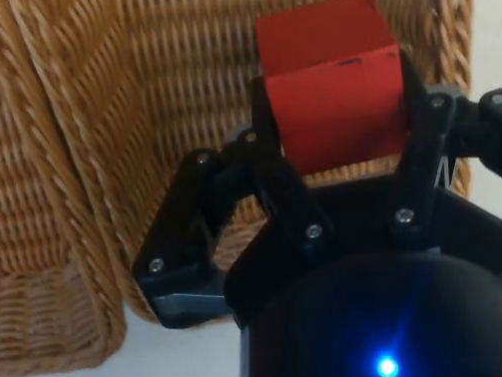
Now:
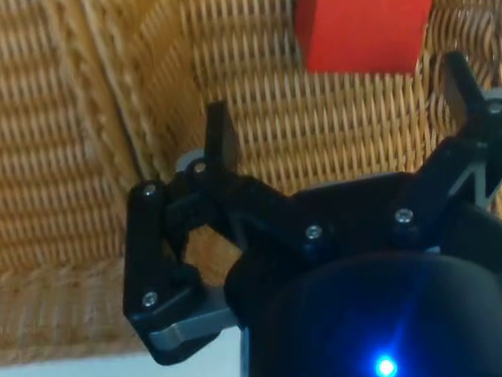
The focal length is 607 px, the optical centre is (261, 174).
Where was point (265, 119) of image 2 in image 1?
[210, 115]
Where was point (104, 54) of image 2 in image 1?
[29, 43]
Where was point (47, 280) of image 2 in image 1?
out of view
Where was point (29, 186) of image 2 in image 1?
out of view
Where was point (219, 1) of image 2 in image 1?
out of view
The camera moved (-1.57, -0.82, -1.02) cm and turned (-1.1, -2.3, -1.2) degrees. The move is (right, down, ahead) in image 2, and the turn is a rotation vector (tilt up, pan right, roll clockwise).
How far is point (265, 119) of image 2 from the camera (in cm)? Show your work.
In image 1: (210, 115)
Lens distortion: small
Corrected for the turn = (210, 115) rotated by (1.1, 2.3, 1.2) degrees = (236, 103)
Disparity in x = 236 − 265 = -29 px
Pixels from centre = 236 − 261 = -25 px
Depth = (focal length × move right − pixels from centre × move ahead) ÷ disparity = (607 × (-1.57) − (-25) × (-1.02)) ÷ (-29) = (-952.99 − 25.5) ÷ (-29) = -978.49 ÷ (-29) = 33.7 cm
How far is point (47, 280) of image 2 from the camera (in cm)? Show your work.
In image 1: out of view, so can't triangulate
Estimated depth ≈ 41.2 cm
